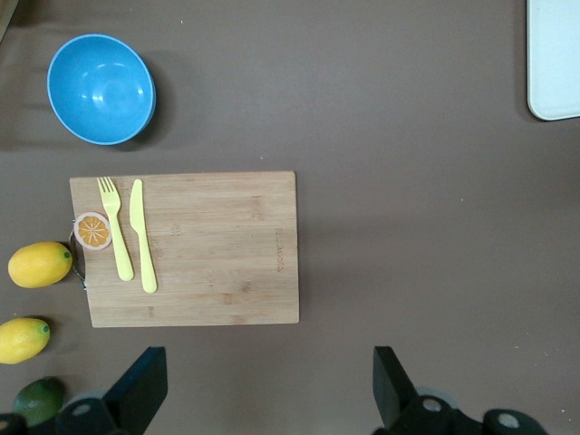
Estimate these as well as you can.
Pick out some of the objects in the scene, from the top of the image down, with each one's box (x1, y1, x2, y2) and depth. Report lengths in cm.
1. white tray: [527, 0, 580, 121], 48.4 cm
2. blue bowl: [47, 34, 156, 145], 48.6 cm
3. wooden cutting board: [70, 171, 299, 327], 53.2 cm
4. yellow fork: [98, 177, 134, 281], 51.2 cm
5. yellow knife: [130, 179, 158, 294], 52.0 cm
6. orange slice: [73, 212, 111, 250], 52.3 cm
7. yellow lemon: [8, 242, 72, 288], 49.6 cm
8. yellow lemon: [0, 318, 50, 364], 52.4 cm
9. green lime: [13, 378, 64, 427], 54.5 cm

